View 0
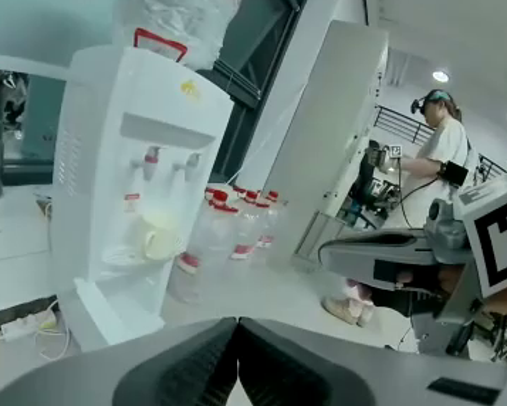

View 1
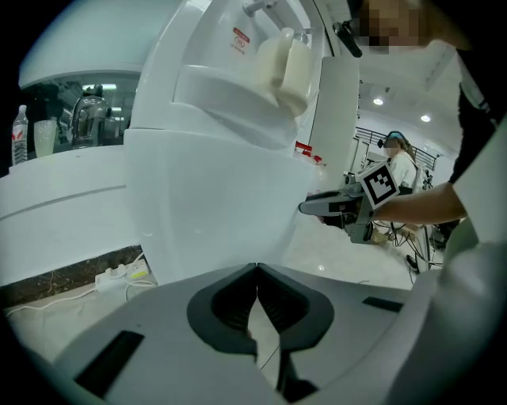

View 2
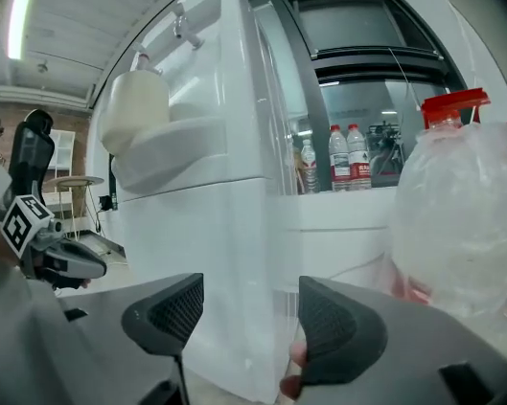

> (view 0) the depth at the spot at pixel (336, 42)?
Around 131.9 centimetres
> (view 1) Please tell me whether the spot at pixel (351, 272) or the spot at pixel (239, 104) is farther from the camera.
The spot at pixel (351, 272)
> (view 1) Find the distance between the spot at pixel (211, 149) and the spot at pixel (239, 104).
Around 5.1 centimetres
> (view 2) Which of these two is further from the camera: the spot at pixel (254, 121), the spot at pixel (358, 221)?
The spot at pixel (358, 221)
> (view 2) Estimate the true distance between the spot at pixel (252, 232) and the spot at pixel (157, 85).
Around 21.4 centimetres
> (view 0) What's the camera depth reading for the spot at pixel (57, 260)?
Around 46.9 centimetres
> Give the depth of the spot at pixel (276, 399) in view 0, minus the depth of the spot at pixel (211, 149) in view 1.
-3.6 centimetres
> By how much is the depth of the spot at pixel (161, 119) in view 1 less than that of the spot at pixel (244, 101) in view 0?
138.7 centimetres
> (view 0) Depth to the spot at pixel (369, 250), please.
Around 18.0 centimetres
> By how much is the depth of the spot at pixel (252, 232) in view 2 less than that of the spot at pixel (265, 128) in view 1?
2.6 centimetres
